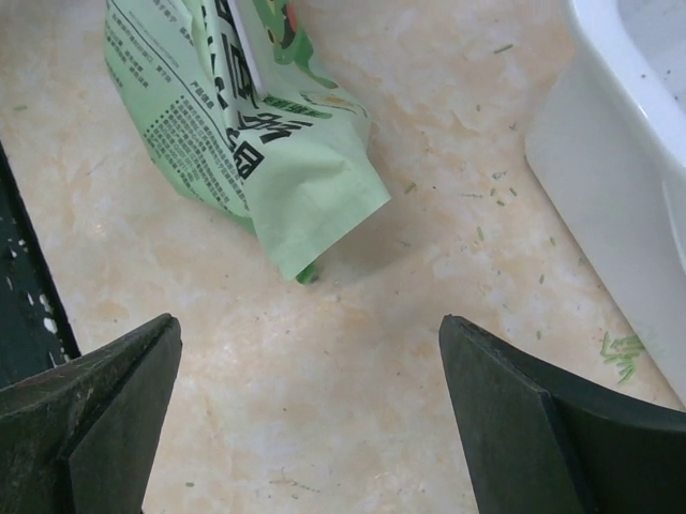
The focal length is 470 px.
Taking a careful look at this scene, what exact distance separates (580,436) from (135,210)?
316mm

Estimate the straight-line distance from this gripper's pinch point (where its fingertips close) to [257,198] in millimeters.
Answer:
72

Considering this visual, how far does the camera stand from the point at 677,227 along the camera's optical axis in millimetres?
189

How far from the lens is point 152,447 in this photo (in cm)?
12.2

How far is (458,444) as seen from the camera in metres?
0.293

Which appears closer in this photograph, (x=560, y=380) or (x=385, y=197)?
(x=560, y=380)

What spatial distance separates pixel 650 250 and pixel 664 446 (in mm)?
211

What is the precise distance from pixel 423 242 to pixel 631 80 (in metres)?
0.161

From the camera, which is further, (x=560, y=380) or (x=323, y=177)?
(x=323, y=177)

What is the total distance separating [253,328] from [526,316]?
18.0 cm

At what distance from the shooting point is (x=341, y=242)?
0.317 meters

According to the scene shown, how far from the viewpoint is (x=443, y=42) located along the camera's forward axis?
34.1 cm

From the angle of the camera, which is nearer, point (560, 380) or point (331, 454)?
point (560, 380)

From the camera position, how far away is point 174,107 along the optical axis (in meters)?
0.264

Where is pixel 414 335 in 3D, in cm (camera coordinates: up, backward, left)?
(-5.2, -30.5, -4.6)

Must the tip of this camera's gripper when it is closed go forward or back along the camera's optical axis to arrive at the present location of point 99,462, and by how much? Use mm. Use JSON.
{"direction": "back", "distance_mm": 58}

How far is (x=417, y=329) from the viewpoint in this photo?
0.306 meters

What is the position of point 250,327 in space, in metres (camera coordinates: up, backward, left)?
(-0.047, -0.308, 0.062)

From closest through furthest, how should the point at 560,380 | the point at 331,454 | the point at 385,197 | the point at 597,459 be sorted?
the point at 597,459 → the point at 560,380 → the point at 385,197 → the point at 331,454

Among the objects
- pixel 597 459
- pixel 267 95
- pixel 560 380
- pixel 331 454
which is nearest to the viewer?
pixel 597 459

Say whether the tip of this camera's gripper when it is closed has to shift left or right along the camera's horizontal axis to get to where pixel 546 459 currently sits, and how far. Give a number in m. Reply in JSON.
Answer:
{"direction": "right", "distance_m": 0.046}

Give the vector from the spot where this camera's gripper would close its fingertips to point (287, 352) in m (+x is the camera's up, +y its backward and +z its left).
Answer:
(-0.042, -0.156, 0.027)

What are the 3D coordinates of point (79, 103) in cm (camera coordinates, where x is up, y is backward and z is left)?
(11.5, -33.8, 19.7)

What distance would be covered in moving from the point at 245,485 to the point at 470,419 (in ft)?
0.715

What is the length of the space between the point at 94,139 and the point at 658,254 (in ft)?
1.184

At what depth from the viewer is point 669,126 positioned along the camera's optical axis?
172 millimetres

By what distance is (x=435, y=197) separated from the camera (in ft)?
1.054
